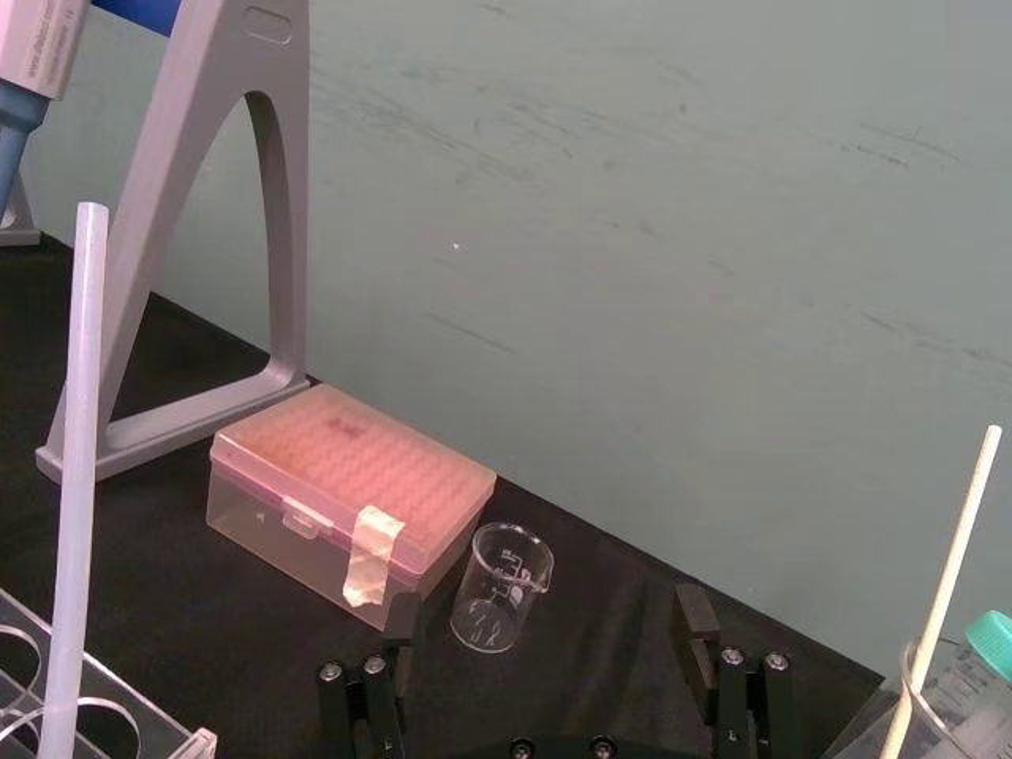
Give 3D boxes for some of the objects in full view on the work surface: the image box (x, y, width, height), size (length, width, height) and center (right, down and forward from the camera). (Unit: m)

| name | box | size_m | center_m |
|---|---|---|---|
| clear container | [451, 523, 102, 130] | [0.038, 0.032, 0.047] | [-0.004, 0.100, 0.292] |

